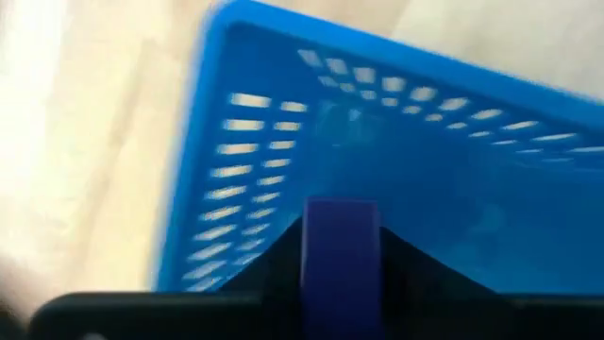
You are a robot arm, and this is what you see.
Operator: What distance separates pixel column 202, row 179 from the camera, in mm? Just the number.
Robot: 89
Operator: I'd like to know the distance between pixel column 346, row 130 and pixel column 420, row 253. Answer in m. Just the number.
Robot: 0.063
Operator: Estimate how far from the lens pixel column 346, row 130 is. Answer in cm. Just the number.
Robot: 12.6
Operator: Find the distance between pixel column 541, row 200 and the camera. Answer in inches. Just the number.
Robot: 4.4
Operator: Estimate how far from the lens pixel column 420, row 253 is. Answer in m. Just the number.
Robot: 0.077
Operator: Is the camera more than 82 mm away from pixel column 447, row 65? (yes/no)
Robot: No.
